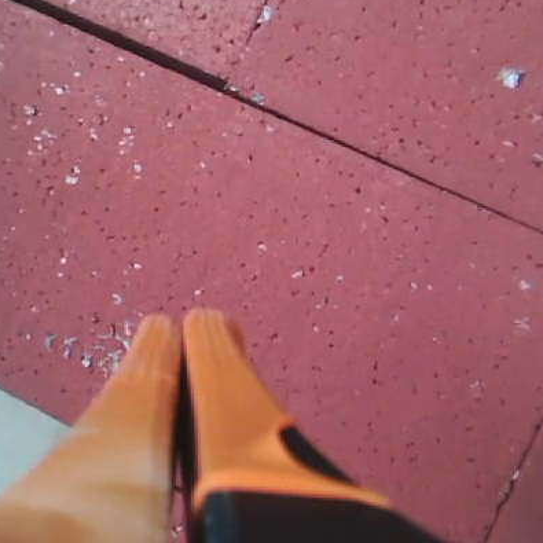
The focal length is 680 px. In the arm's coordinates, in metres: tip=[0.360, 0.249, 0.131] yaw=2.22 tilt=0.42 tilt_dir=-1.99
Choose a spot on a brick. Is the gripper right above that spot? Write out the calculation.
Brick: at (48, 189)
Spot straight below the gripper: (244, 286)
Gap right in the picture ~ -0.066 m
Gap up in the picture ~ 0.030 m
Picture right, in the arm's axes = (cos(yaw), sin(yaw)) = (cos(2.22), sin(2.22)) = (-0.605, 0.797)
Picture up, in the arm's axes = (-sin(yaw), cos(yaw)) = (-0.797, -0.605)
Move = gap right * picture right + gap up * picture up = -0.066 * (-0.605, 0.797) + 0.030 * (-0.797, -0.605) = (0.016, -0.071) m
New position = tip + move = (0.360, 0.249) + (0.016, -0.071) = (0.376, 0.178) m
Length of the move = sqrt(0.016**2 + (-0.071)**2) = 0.073 m
Lined up (within 0.02 m)? 0.073 >= 0.02, so no
